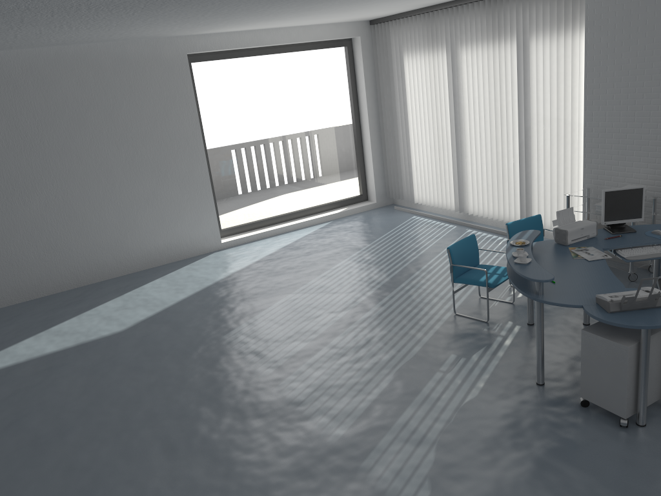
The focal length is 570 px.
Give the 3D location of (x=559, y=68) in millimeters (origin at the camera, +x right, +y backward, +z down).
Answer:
(2695, -6741, -2117)

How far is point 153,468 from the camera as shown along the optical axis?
402 centimetres

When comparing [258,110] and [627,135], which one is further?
[258,110]

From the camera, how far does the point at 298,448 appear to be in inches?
159

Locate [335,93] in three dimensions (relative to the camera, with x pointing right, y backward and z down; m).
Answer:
(0.10, -9.93, -2.68)

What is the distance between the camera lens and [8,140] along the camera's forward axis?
24.0 feet

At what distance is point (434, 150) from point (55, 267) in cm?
586

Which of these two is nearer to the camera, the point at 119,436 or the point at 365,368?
the point at 119,436

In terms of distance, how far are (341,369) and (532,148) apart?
13.6 ft

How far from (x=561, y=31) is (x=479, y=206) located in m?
2.68

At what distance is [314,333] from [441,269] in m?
2.09

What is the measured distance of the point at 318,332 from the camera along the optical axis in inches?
227

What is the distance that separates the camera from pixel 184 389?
16.5ft

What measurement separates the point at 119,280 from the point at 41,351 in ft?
6.95

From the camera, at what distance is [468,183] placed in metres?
8.53

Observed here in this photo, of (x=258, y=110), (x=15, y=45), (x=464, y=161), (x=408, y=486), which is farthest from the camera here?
(x=258, y=110)

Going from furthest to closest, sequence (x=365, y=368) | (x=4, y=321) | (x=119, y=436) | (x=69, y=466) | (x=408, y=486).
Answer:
(x=4, y=321) → (x=365, y=368) → (x=119, y=436) → (x=69, y=466) → (x=408, y=486)

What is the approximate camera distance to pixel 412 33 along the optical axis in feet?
28.9

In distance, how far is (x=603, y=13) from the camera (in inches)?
238

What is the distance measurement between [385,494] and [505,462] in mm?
810

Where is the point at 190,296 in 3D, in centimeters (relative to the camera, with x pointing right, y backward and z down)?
(-176, -721, 61)

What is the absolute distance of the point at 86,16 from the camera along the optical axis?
16.5 ft

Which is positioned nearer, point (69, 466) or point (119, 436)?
point (69, 466)
